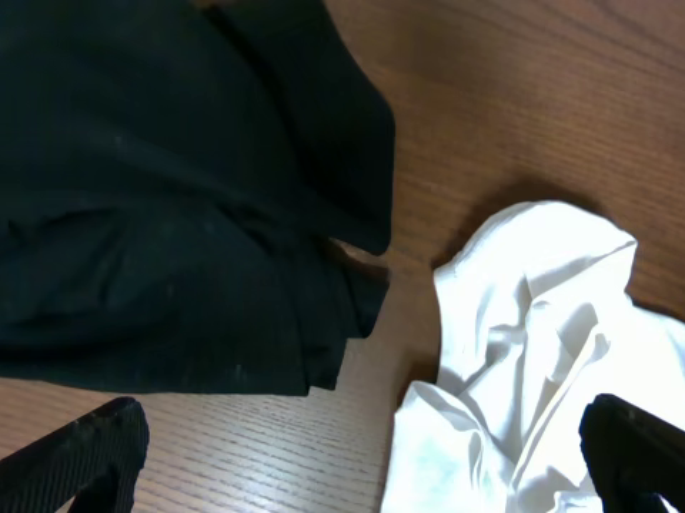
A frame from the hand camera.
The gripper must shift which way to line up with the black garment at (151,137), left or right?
Left
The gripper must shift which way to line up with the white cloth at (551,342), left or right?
Right
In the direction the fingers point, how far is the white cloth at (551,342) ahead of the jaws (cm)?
16.7 centimetres
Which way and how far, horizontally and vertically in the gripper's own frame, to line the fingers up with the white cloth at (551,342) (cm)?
Right by 11.7 centimetres, down by 10.4 centimetres
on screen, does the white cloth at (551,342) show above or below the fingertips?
Above
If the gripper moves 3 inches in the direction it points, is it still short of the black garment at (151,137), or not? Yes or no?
Yes
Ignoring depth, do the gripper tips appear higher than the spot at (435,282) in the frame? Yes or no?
No
